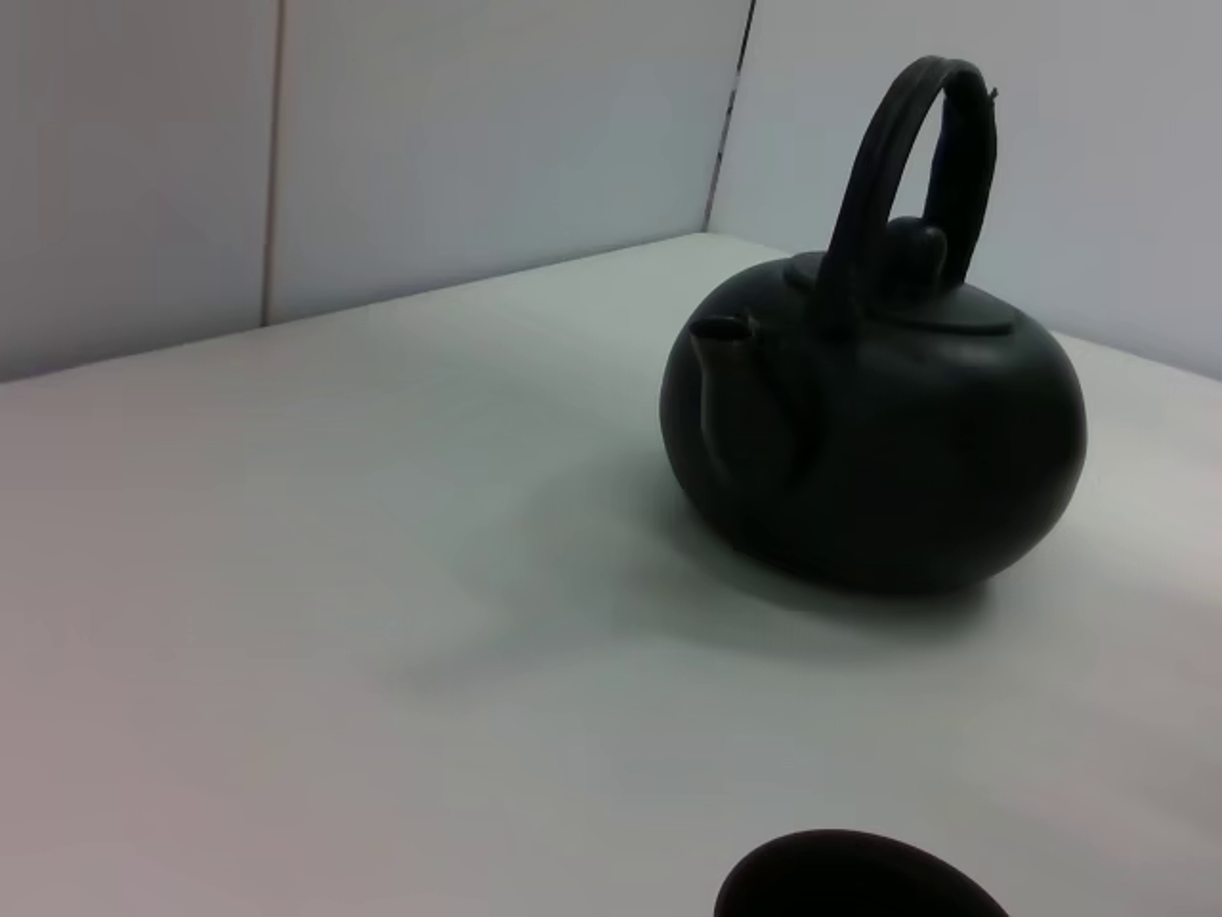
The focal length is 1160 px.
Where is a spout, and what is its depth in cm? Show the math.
Pixel: (734, 392)
Endpoints: (701, 418), (773, 394)
Size in pixels = sqrt((773 - 701)^2 + (418 - 394)^2) = 76 px
Physical size ≈ 2.0 cm
Distance = focal length * physical size / size in pixels = 1160 * 2.0 / 76 = 30.5 cm
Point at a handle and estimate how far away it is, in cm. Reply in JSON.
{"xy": [873, 176], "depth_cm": 31.8}
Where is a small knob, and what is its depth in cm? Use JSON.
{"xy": [917, 243], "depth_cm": 35.1}
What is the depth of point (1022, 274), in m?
0.726
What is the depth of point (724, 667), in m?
0.314
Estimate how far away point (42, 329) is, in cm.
41.0
